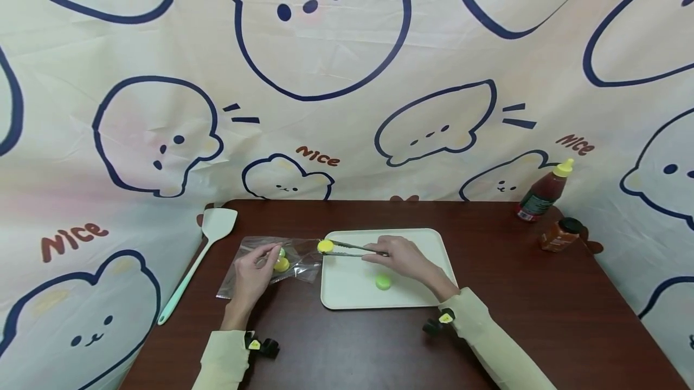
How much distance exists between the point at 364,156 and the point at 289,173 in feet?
0.659

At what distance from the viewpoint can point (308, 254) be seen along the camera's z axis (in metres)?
0.639

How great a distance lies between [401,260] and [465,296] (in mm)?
128

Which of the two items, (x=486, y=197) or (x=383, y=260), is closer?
(x=383, y=260)

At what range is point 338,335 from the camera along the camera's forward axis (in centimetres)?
50.9

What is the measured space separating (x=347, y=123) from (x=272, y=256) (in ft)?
1.127

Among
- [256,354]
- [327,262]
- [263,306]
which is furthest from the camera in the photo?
[327,262]

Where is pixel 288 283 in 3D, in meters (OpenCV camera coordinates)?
(-0.145, 0.220, 0.583)

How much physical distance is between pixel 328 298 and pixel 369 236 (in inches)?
7.01

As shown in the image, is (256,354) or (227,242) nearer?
(256,354)

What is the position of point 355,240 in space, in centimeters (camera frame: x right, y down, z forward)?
(0.4, 11.8, 61.0)

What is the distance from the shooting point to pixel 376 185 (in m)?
0.735

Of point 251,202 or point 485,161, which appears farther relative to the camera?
point 251,202

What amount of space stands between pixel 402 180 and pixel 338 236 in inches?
9.94

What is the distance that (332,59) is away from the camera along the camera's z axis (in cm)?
42.8

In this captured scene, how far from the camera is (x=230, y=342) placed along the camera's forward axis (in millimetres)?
441

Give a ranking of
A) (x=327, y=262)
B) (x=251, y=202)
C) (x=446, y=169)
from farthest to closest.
(x=251, y=202) > (x=446, y=169) > (x=327, y=262)

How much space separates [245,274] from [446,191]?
0.567 metres

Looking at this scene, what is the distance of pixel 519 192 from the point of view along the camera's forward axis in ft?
2.443

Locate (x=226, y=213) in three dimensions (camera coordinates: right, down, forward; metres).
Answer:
(-0.339, 0.054, 0.693)

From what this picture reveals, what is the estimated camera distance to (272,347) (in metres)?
0.474

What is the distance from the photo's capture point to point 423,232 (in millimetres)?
661

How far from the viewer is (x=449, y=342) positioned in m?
0.500
